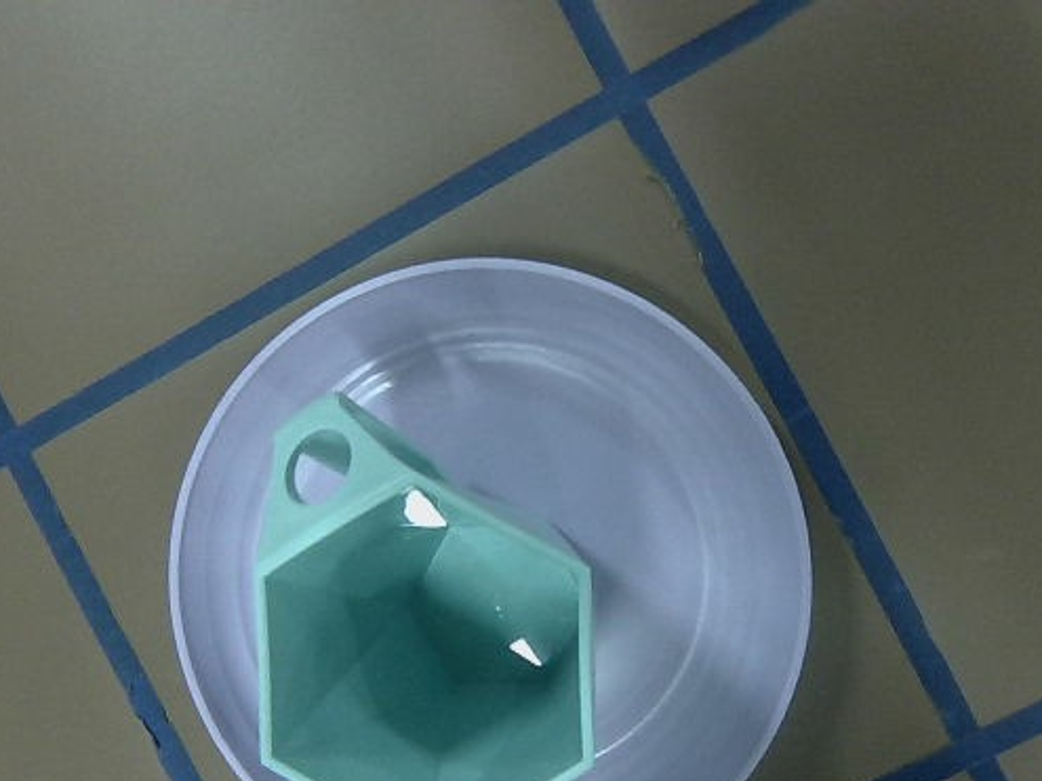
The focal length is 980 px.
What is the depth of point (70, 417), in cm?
33.7
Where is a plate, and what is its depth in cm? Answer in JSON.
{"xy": [558, 398], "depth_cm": 31.3}
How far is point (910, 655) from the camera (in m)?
0.313
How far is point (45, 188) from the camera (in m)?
0.334
